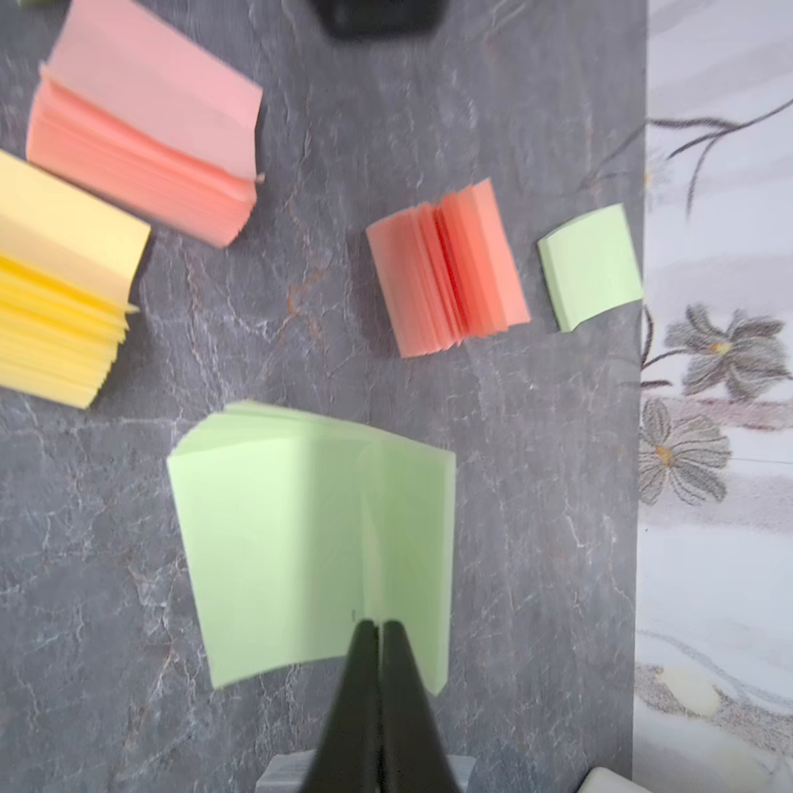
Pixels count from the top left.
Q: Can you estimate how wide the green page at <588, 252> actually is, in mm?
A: about 83 millimetres
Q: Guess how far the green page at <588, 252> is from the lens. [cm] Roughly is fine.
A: about 38 centimetres
